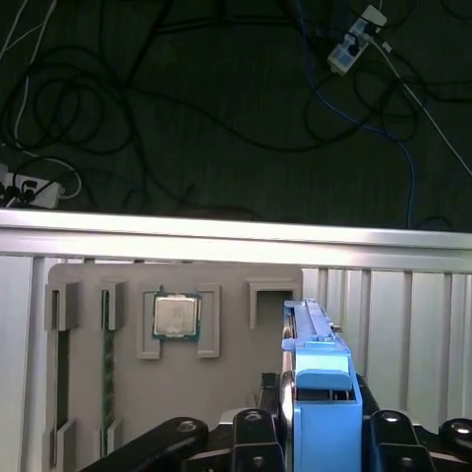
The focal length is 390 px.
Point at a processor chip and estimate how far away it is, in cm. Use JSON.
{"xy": [176, 310], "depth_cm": 30.9}
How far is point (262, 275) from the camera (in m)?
0.328
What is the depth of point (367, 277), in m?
0.350
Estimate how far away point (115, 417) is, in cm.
31.0
